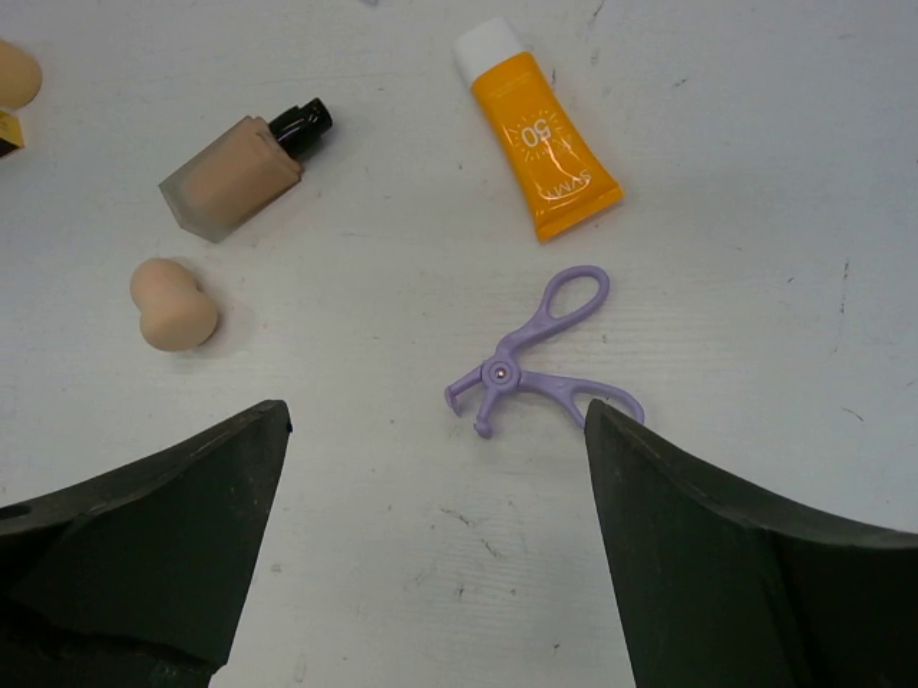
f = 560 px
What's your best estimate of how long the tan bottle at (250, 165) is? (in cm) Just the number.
9.9

